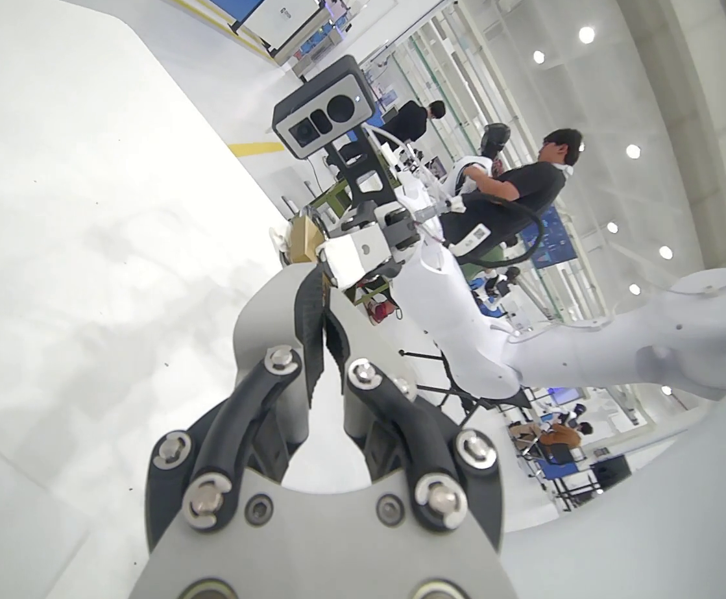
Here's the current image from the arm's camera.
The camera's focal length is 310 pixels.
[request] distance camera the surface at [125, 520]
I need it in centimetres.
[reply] 18.4 cm
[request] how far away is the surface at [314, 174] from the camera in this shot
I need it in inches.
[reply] 128.1 in
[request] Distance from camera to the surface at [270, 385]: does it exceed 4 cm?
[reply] yep
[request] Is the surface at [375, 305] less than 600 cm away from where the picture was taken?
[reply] yep
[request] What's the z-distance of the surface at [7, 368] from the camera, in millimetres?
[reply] 162 mm
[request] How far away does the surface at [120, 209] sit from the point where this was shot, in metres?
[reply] 0.292 m
